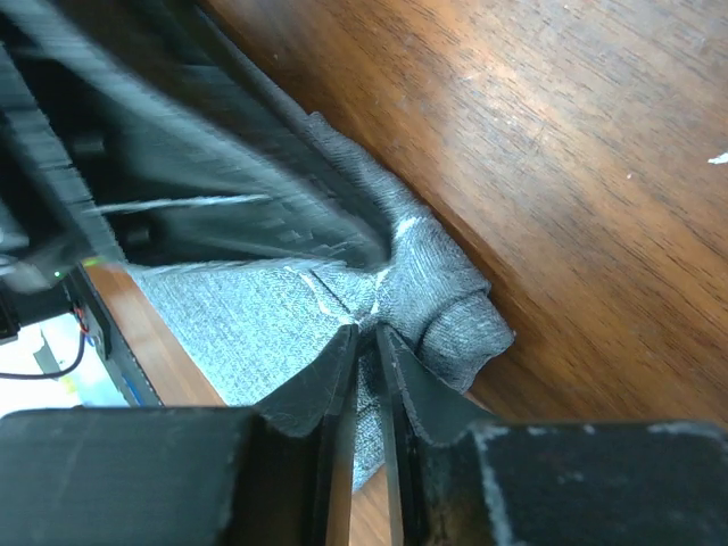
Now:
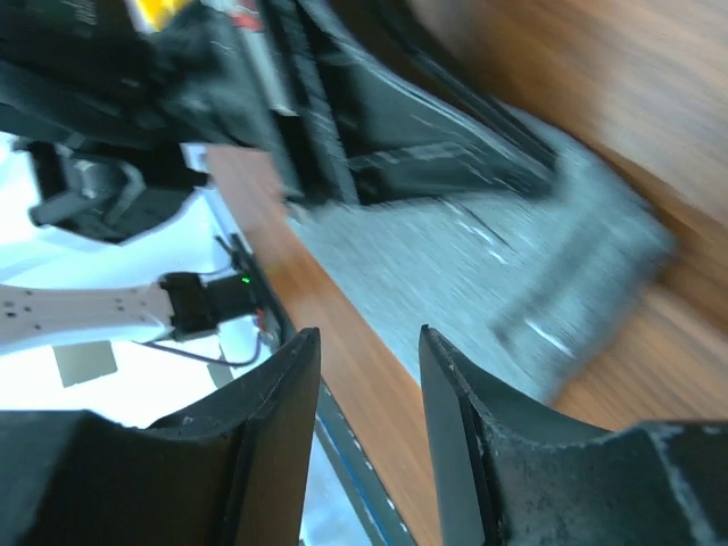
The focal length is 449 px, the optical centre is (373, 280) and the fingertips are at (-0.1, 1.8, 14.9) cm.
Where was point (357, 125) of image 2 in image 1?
[106, 148]
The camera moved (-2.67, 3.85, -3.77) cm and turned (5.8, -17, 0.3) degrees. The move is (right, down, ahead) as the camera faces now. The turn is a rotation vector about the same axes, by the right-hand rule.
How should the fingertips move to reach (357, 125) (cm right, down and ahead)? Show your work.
In image 1: (106, 148)
Lens distortion: small
Corrected for the turn = (106, 148) rotated by (-5.8, 17, -0.3) degrees = (267, 209)
Shift in x = 267 − 357 = -90 px
Pixels from centre = 267 − 373 = -106 px
Depth = (focal length × move right − pixels from centre × move ahead) / shift = (449 × (-2.67) − (-106) × (-3.77)) / (-90) = (-1198.83 − 399.62) / (-90) = -1598.45 / (-90) = 17.8 cm
Right of the camera = (x − centre x) × depth / focal length = (357 − 373) × 17.8 / 449 = -0.6 cm
Down from the camera = (y − centre y) × depth / focal length = (125 − 280) × 17.8 / 449 = -6.1 cm
From the fingertips = (right, down, depth) − fingertips = (-0.6, -6.1, 17.8) − (-0.1, 1.8, 14.9) = (-0.5, -7.9, 2.9) cm
Between the fingers? no
